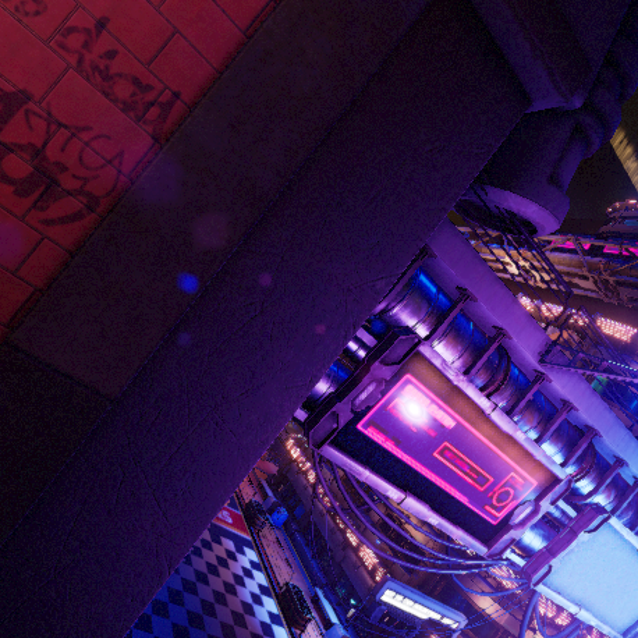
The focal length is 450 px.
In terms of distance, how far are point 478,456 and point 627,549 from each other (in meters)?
7.80

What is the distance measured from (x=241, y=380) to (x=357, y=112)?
4.28m

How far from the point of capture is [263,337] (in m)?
6.66

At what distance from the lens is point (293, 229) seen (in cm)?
641

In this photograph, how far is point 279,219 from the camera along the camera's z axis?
6292 millimetres

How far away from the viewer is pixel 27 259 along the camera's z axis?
4.41m

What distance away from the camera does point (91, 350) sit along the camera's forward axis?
4.59m

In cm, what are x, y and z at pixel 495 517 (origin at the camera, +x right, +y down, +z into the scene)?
(449, 508, 1183)

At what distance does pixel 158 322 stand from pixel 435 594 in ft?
83.7

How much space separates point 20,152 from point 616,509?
17.6 metres

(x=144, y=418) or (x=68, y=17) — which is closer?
(x=68, y=17)

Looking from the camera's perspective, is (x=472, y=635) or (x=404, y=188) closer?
(x=404, y=188)

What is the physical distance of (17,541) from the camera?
592cm

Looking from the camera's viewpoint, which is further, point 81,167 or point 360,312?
point 360,312

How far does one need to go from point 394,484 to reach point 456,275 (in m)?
4.86

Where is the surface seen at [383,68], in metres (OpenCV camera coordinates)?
(0.92, -3.59, 6.36)

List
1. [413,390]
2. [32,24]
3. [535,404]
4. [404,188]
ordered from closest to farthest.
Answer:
[32,24] < [404,188] < [413,390] < [535,404]

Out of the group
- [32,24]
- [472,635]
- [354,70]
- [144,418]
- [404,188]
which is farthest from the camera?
[472,635]

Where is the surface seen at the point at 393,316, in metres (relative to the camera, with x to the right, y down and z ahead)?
(1.55, -0.05, 9.52)

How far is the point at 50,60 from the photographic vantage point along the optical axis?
13.4ft

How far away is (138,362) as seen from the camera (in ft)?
15.8

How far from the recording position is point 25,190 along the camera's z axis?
4.25 meters

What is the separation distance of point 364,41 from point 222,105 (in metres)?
1.81
